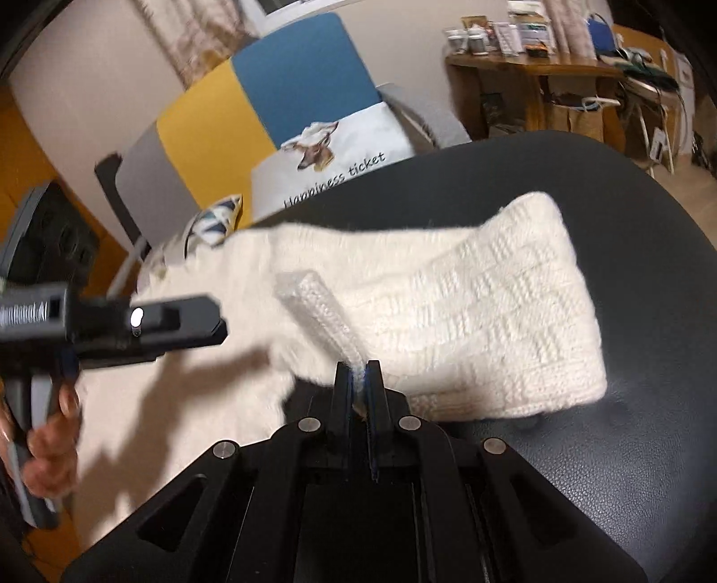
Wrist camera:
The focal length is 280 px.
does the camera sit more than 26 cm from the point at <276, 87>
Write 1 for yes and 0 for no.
1
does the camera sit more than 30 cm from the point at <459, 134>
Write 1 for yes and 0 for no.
1
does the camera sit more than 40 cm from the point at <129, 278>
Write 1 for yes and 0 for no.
1
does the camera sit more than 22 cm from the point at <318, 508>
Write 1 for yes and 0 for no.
0
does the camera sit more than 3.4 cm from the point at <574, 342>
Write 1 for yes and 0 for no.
1
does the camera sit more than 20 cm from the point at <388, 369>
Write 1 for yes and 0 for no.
0
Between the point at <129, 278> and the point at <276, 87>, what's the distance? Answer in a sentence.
The real-world distance between the point at <129, 278> and the point at <276, 87> is approximately 91.8 cm.
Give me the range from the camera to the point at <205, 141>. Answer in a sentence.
The point at <205, 141> appears at a camera distance of 73.3 cm.
